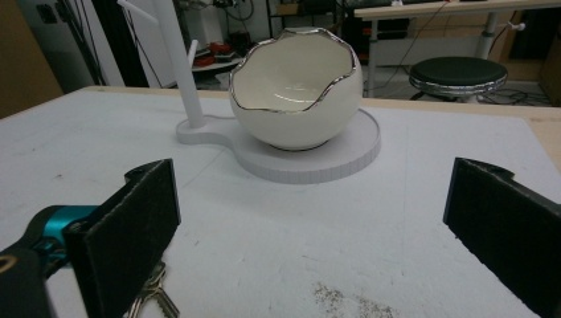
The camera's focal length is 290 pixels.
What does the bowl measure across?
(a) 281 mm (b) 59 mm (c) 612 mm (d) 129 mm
(d) 129 mm
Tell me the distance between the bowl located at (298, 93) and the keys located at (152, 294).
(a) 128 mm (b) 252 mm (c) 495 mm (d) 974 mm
(b) 252 mm
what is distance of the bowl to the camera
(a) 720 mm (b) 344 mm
(b) 344 mm
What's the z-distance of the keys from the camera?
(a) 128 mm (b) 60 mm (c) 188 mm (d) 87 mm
(c) 188 mm
